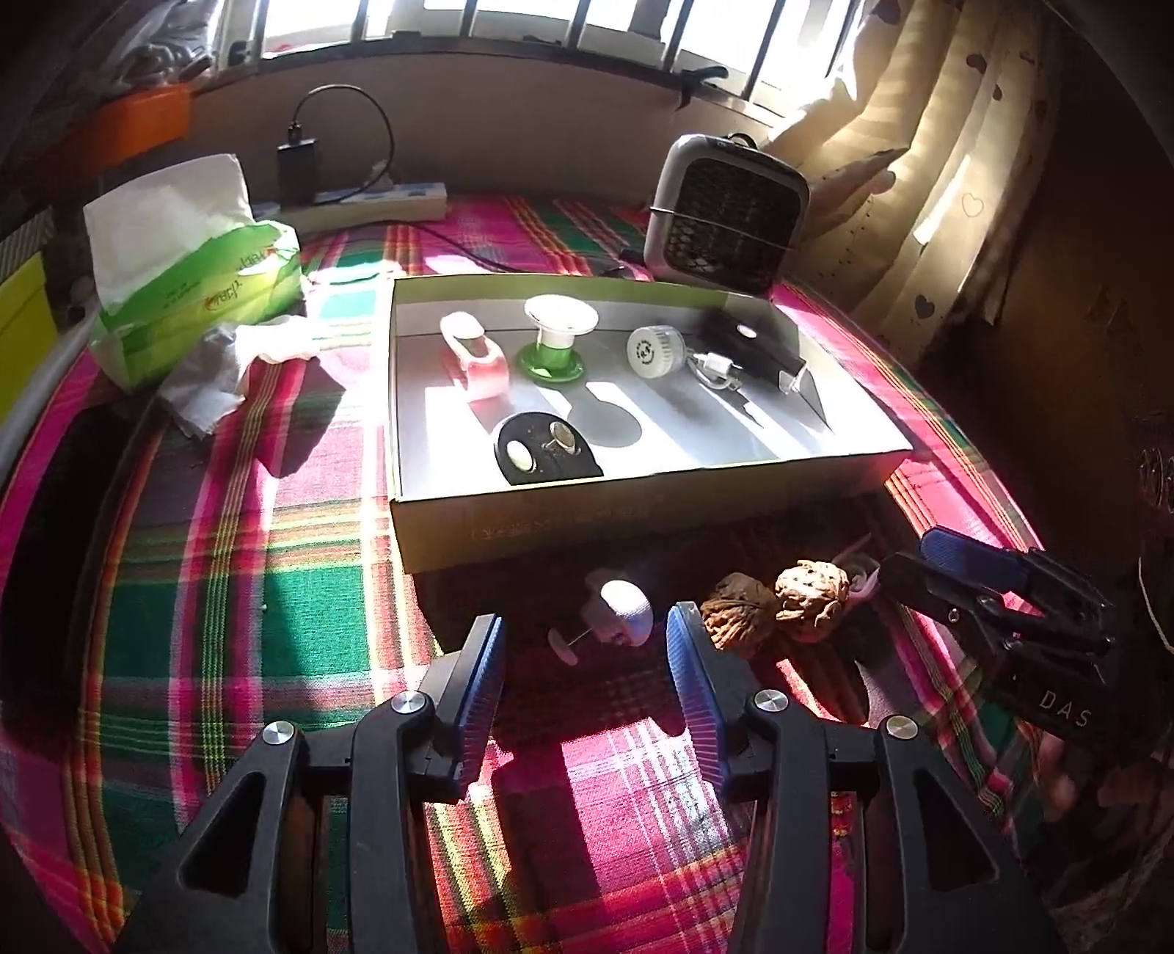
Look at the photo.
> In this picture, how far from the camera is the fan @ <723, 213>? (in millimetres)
roughly 281 mm
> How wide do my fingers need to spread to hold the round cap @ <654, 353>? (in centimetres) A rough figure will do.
roughly 3 cm
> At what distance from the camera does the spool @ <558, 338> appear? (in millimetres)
roughly 198 mm
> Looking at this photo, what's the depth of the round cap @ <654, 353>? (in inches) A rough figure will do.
roughly 9 in
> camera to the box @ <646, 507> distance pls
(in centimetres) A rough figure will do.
roughly 15 cm
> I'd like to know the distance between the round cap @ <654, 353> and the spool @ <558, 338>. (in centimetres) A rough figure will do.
roughly 5 cm
